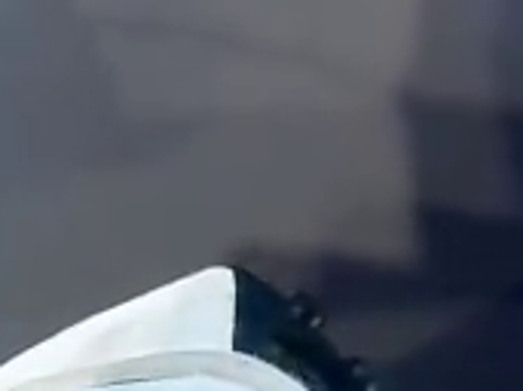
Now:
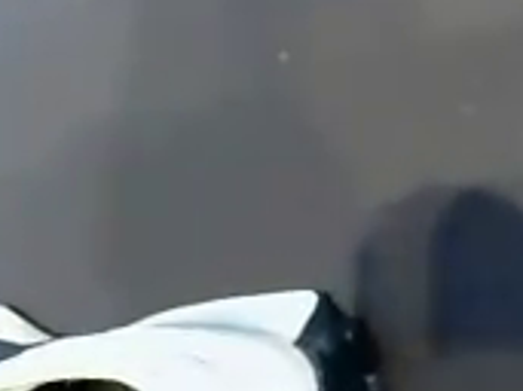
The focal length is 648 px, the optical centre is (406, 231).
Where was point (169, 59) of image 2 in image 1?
out of view
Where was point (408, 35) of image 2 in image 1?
[106, 102]
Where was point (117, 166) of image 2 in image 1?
out of view
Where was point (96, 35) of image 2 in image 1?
out of view
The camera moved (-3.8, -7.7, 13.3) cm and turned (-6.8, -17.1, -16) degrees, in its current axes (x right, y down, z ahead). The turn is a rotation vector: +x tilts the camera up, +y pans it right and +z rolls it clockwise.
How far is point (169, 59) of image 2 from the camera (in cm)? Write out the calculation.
In image 1: out of view, so can't triangulate
Depth ≈ 25.5 cm
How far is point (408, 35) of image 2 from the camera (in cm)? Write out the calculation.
In image 1: (106, 102)
Lens distortion: too large to triangulate
Depth ≈ 24.0 cm
